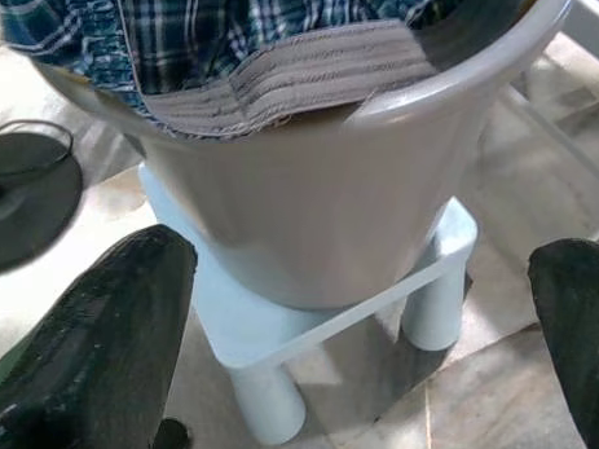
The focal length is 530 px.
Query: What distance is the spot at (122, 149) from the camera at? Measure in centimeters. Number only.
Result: 102
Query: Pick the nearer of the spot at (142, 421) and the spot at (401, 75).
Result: spot at (142, 421)
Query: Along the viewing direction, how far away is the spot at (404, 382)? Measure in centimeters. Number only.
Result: 74
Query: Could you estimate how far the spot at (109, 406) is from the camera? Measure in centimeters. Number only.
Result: 7
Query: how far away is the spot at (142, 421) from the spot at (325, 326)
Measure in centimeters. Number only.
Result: 45
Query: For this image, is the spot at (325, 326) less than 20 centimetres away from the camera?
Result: no
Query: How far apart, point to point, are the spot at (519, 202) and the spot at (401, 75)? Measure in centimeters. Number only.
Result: 72
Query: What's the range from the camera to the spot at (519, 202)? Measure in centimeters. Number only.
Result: 88
